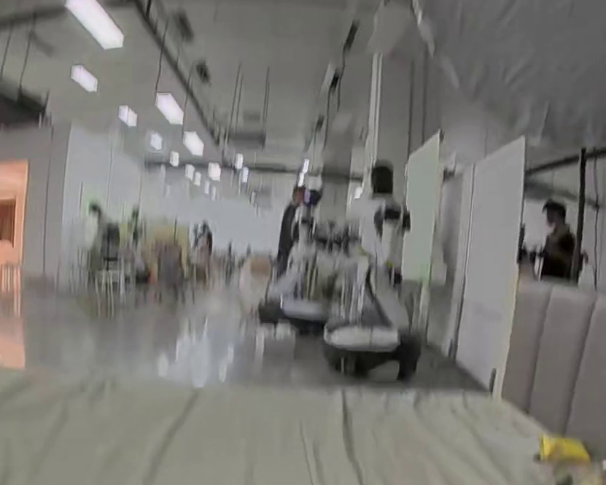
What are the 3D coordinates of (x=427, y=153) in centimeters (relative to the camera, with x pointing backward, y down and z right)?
(-421.1, -96.3, 128.6)

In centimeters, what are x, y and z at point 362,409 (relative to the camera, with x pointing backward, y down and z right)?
(-91.7, 38.9, 14.7)

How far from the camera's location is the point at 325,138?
291.49 inches

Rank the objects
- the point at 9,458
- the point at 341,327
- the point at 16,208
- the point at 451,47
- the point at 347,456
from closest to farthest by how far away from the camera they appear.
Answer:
the point at 9,458
the point at 347,456
the point at 451,47
the point at 341,327
the point at 16,208

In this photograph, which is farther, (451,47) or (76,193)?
(76,193)

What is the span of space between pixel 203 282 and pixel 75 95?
428.6 centimetres

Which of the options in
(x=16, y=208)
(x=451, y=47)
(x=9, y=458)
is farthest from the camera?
(x=16, y=208)

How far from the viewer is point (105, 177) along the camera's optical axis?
6835 millimetres

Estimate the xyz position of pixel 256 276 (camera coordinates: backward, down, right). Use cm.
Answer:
(-690.6, 56.5, -78.0)

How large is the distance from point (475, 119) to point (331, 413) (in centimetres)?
679.6

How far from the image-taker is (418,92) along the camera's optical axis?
6.257 metres

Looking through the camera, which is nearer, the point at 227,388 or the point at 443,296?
the point at 227,388

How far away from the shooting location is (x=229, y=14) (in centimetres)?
623.2

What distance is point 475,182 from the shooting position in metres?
3.459

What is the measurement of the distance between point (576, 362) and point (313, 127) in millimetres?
7392

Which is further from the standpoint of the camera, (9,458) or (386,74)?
(386,74)

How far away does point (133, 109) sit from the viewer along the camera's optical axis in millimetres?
7005

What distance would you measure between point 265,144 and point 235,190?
1.047 m

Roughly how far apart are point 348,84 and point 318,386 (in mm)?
5900

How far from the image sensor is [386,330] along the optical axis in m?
2.932

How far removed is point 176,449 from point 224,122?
24.352ft

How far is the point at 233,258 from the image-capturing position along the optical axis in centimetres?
695.6

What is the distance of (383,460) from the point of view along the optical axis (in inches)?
25.95
